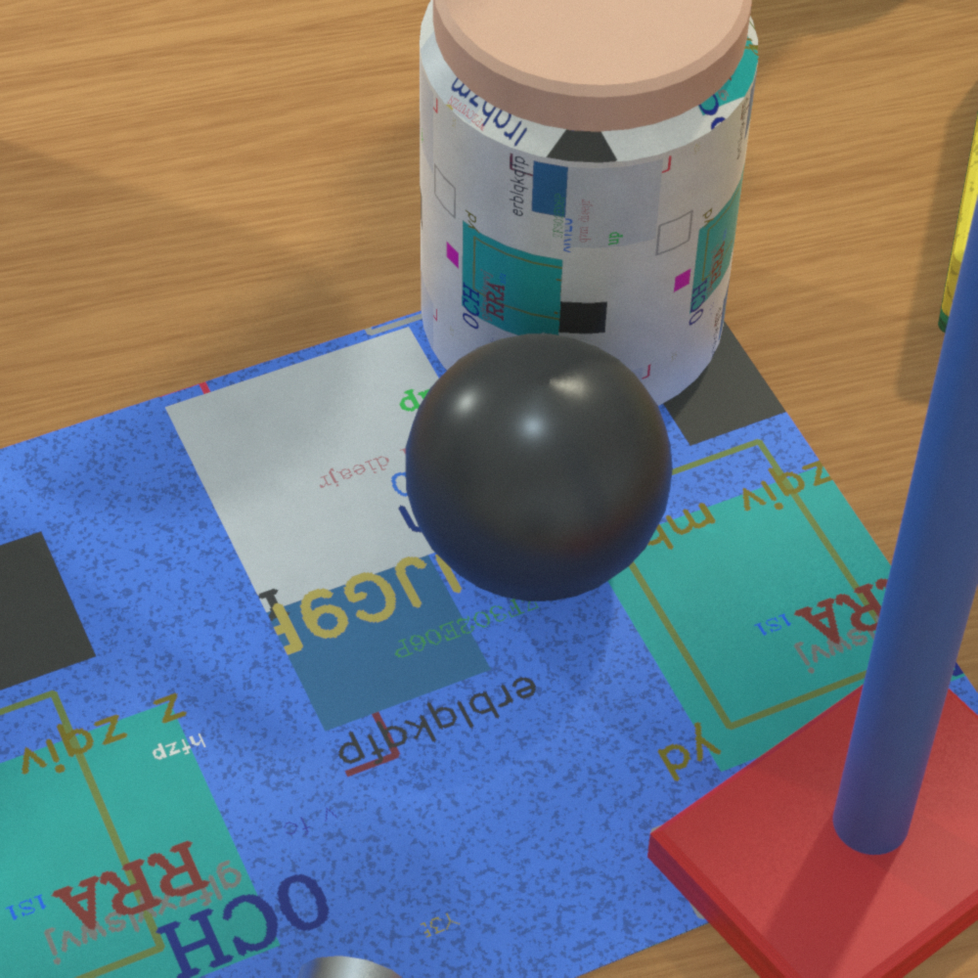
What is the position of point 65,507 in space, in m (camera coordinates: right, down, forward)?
(-0.111, 0.005, 0.684)

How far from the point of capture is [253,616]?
663 millimetres

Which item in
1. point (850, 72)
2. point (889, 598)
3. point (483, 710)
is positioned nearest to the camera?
point (889, 598)

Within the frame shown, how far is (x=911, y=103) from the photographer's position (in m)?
0.783

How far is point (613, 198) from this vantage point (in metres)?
0.629

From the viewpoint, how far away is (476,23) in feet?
2.030

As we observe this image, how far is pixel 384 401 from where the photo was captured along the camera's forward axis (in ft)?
2.321

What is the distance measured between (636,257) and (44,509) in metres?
0.169

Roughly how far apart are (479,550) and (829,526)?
0.106m

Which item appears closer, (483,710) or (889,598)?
(889,598)

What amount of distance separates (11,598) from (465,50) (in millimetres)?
182

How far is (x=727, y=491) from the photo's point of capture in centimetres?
69.0

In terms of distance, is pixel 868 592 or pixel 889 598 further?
pixel 868 592

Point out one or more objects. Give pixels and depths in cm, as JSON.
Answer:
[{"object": "ball", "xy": [538, 466], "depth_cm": 61.8}]

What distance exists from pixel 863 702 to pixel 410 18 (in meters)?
0.319

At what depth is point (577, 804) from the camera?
63.1 cm

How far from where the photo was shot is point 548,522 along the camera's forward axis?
621 mm

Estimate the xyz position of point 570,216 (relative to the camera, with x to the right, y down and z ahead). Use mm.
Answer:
(20, -66, 634)
